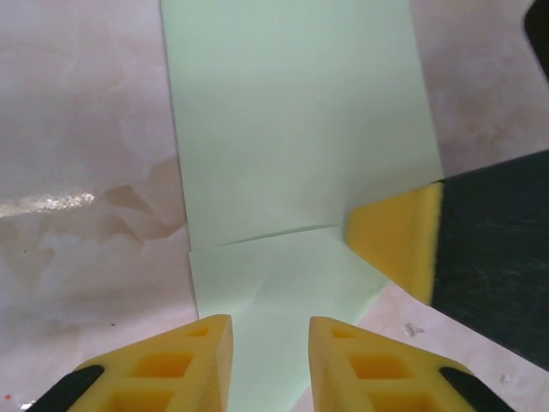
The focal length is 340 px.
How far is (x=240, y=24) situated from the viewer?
12.0 centimetres

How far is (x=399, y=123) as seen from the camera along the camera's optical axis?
0.149m

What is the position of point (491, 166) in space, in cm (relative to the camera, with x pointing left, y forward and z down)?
(-5.6, 8.5, -1.1)

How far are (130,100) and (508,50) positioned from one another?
18.3 centimetres

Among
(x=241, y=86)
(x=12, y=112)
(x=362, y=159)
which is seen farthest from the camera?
(x=362, y=159)

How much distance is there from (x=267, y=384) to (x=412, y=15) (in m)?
0.170

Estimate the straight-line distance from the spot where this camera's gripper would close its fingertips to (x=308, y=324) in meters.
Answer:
0.052

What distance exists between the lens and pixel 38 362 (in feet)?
0.351

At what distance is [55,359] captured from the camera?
109 mm

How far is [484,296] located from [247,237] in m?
0.077

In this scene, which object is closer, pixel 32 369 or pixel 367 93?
pixel 32 369

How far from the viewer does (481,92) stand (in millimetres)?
165

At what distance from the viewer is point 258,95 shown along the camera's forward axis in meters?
0.125

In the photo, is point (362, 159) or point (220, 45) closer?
point (220, 45)

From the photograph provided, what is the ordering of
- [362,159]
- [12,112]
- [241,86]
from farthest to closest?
[362,159], [241,86], [12,112]

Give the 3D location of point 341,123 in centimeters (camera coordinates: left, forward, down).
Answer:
(-3.0, 13.9, -3.5)

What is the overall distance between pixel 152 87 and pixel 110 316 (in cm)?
7.8

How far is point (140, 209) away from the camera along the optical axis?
0.373 ft

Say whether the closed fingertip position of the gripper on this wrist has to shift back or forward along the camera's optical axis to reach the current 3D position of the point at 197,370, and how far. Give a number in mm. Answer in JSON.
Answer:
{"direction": "back", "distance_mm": 31}

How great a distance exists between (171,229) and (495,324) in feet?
0.327

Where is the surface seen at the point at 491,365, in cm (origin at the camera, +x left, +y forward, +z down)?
(-12.5, 18.6, 8.7)

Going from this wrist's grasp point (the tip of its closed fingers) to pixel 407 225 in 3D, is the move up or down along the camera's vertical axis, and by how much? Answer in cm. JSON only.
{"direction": "up", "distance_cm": 2.9}

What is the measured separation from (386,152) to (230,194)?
7.3 centimetres

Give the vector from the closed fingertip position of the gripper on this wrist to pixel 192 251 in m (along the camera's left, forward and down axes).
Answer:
(0.028, 0.028, -0.019)

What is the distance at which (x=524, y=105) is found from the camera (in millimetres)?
177

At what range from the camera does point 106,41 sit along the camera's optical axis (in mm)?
105
